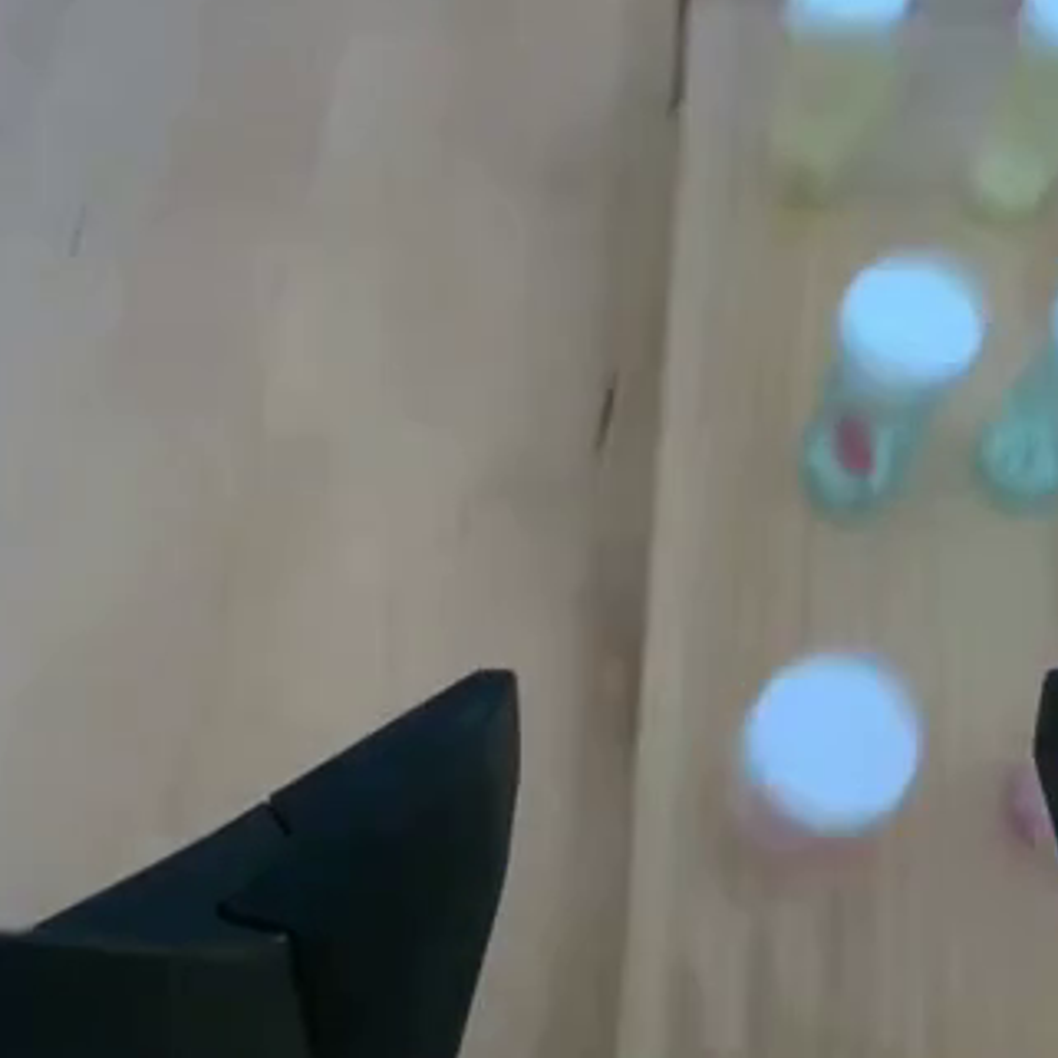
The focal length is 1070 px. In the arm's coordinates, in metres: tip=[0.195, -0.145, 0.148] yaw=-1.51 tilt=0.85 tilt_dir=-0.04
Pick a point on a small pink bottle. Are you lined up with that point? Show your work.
Small pink bottle: at (832, 743)
Where the gripper would land if lowered vertically: (657, 916)
Gap right in the picture ≈ 0.020 m
Gap up in the picture ≈ 0.016 m
Picture right, in the arm's axes = (cos(yaw), sin(yaw)) = (cos(-1.51), sin(-1.51)) = (0.061, -0.998)
Picture up, in the arm's axes = (-sin(yaw), cos(yaw)) = (0.998, 0.061)
Move = gap right · picture right + gap up · picture up = 0.020 · (0.061, -0.998) + 0.016 · (0.998, 0.061) = (0.017, -0.019) m
Goal = tip + move = (0.195, -0.145) + (0.017, -0.019) = (0.212, -0.164) m
Length of the move = √(0.017² + (-0.019)²) = 0.025 m
Lined up (within 0.02 m)? 0.025 ≥ 0.02, so no
